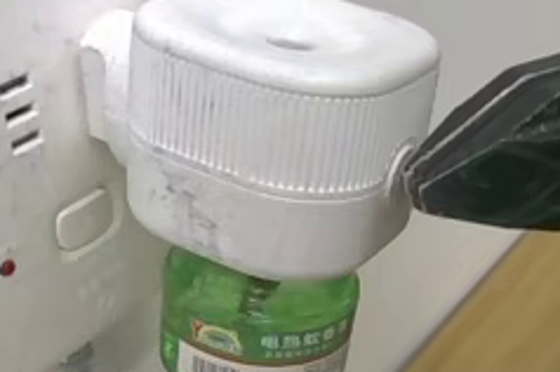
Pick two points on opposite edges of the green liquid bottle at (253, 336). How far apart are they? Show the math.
Physical span ≈ 4.2 cm
Endpoints: (161, 322), (347, 351)
Span in the image = √((347 − 161)² + (351 − 322)²) = 188 px
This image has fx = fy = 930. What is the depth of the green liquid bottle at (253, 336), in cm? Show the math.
Depth = focal length × physical span / span in the image = 930 × 4.2 / 188 = 20.8 cm
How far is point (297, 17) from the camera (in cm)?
18.1
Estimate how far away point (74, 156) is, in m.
0.20
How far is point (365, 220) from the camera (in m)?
0.17
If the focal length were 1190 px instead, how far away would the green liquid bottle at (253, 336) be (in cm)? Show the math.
Depth = focal length × physical span / span in the image = 1190 × 4.2 / 188 = 26.6 cm
